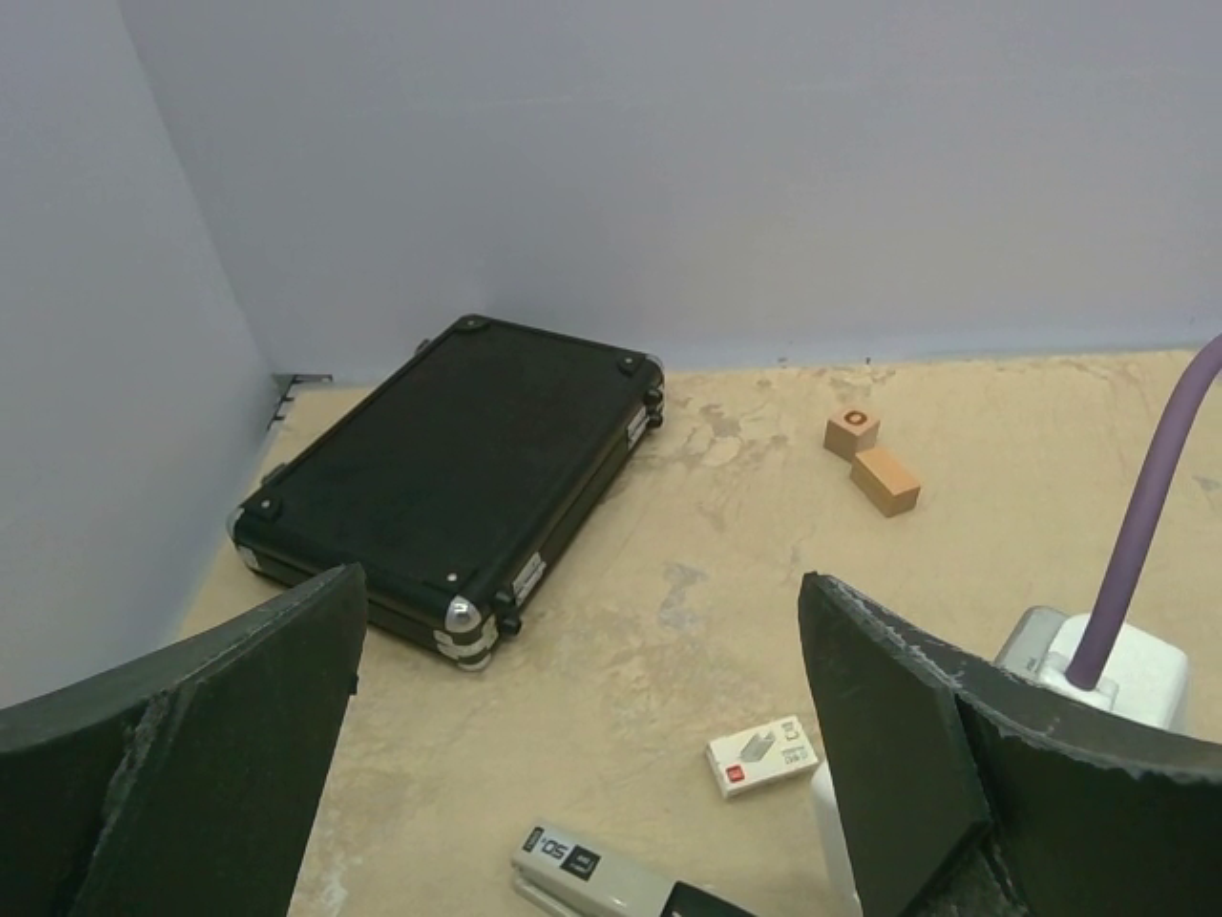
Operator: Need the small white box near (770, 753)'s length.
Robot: 2.2 in.
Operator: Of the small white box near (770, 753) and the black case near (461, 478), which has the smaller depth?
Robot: The small white box.
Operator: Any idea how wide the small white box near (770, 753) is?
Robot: 1.1 in.
